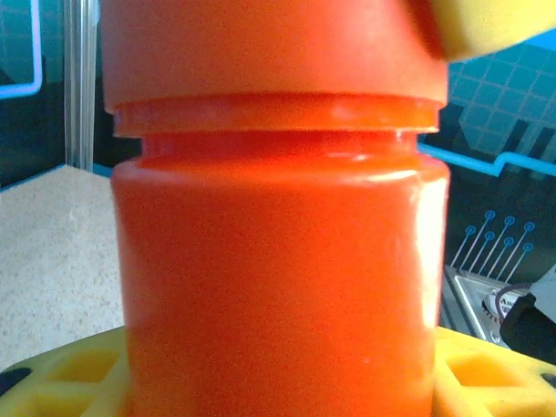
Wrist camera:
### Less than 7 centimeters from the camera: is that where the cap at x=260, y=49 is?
Yes.

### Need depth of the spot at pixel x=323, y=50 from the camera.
4.2 centimeters.

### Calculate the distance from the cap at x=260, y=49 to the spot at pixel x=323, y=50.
0.7 centimeters.

